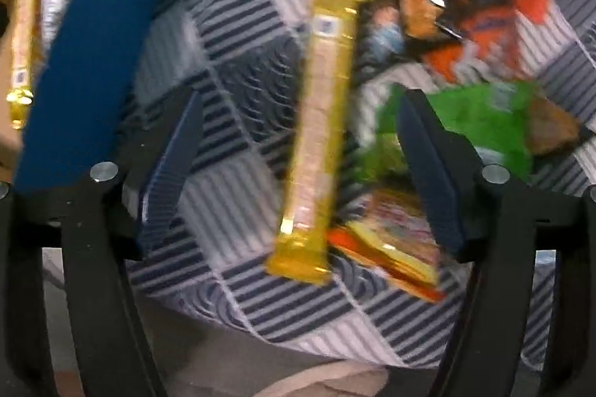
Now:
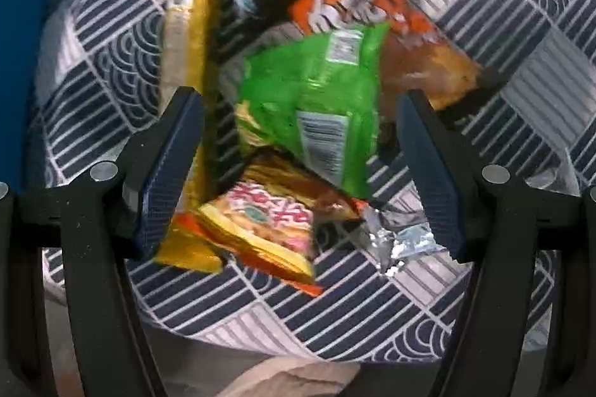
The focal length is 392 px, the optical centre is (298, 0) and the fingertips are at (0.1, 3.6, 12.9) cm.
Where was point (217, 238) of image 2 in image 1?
[362, 252]
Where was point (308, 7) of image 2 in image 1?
[453, 57]
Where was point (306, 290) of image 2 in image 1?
[431, 299]
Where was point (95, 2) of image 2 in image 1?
[224, 12]
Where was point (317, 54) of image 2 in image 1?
[480, 100]
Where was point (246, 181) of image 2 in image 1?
[389, 202]
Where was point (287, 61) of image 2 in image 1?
[453, 104]
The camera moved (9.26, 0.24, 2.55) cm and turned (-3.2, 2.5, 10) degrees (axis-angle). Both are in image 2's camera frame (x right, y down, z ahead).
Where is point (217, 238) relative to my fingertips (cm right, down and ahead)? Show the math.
In image 1: (362, 252)
Lens distortion: too large to triangulate
Estimated depth ≈ 17.0 cm
Right of the camera ≈ -4.1 cm
Down from the camera ≈ 12.2 cm
Offset = (right, down, depth) - fingertips = (-4.1, 12.2, 17.0) - (0.1, 3.6, 12.9) = (-4.2, 8.6, 4.1) cm
Between the fingers? no
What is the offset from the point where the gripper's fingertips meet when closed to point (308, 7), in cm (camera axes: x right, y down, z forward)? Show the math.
In image 1: (453, 57)
Lens distortion: too large to triangulate
Estimated depth ≈ 22.6 cm
Right of the camera = (x - centre x) × depth / focal length = (308 - 298) × 22.6 / 392 = 0.6 cm
Down from the camera = (y - centre y) × depth / focal length = (7 - 0) × 22.6 / 392 = 0.4 cm
Offset = (right, down, depth) - fingertips = (0.6, 0.4, 22.6) - (0.1, 3.6, 12.9) = (0.5, -3.2, 9.7) cm
Between the fingers? no
